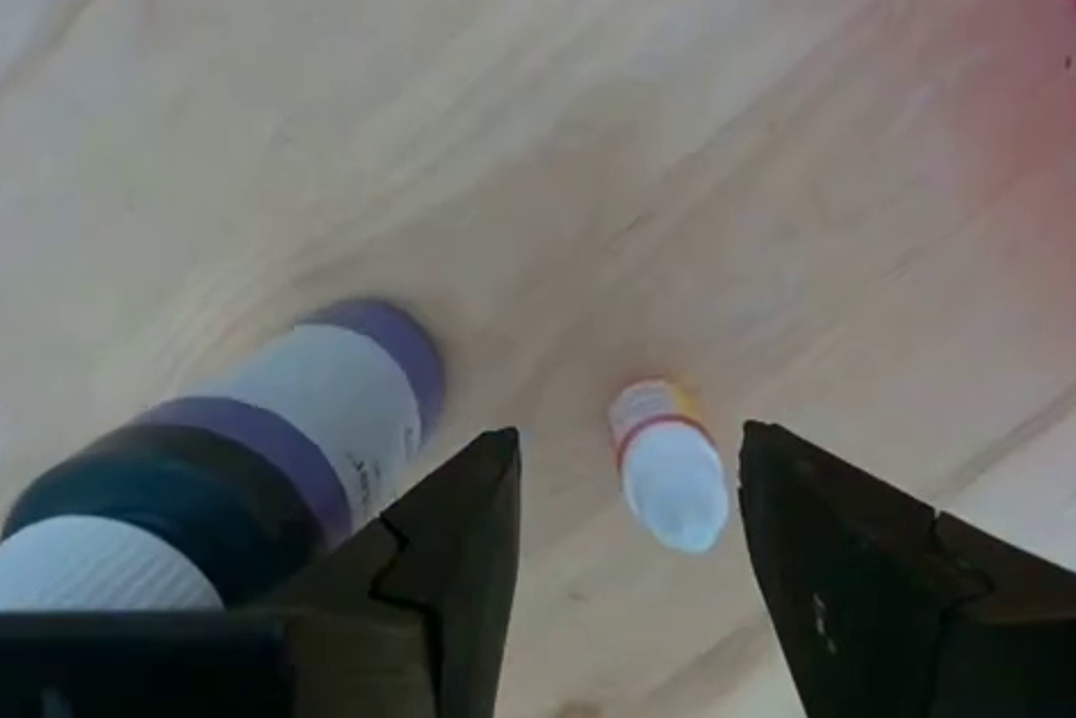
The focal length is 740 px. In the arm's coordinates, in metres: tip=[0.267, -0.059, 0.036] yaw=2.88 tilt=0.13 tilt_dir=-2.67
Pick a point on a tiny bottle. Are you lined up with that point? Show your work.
Tiny bottle: pixel (669, 463)
Where the gripper would land: (587, 356)
Error right in the image: about 0.008 m
Error up in the image: about -0.008 m
Image right, in the arm's axes = (cos(yaw), sin(yaw)) = (cos(2.88), sin(2.88)) = (-0.966, 0.259)
Image up, in the arm's axes = (-sin(yaw), cos(yaw)) = (-0.259, -0.966)
Move = error right * image right + error up * image up = 0.008 * (-0.966, 0.259) + (-0.008) * (-0.259, -0.966) = (-0.006, 0.010) m
New position = tip + move = (0.267, -0.059) + (-0.006, 0.010) = (0.261, -0.049) m
Length of the move = sqrt((-0.006)^2 + 0.010^2) = 0.012 m
Lined up (within 0.02 m)? 0.012 < 0.02, so yes
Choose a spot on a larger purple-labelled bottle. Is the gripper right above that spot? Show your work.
Larger purple-labelled bottle: pixel (265, 457)
Where the gripper would land: (587, 356)
Error right in the image: about -0.048 m
Error up in the image: about 0.006 m (measured in the arm's xy plane; from this camera angle, the point appears below the landing spot)
Image right, in the arm's axes = (cos(yaw), sin(yaw)) = (cos(2.88), sin(2.88)) = (-0.966, 0.259)
Image up, in the arm's axes = (-sin(yaw), cos(yaw)) = (-0.259, -0.966)
Move = error right * image right + error up * image up = -0.048 * (-0.966, 0.259) + 0.006 * (-0.259, -0.966) = (0.045, -0.018) m
New position = tip + move = (0.267, -0.059) + (0.045, -0.018) = (0.312, -0.077) m
Length of the move = sqrt(0.045^2 + (-0.018)^2) = 0.048 m
Lined up (within 0.02 m)? 0.048 >= 0.02, so no
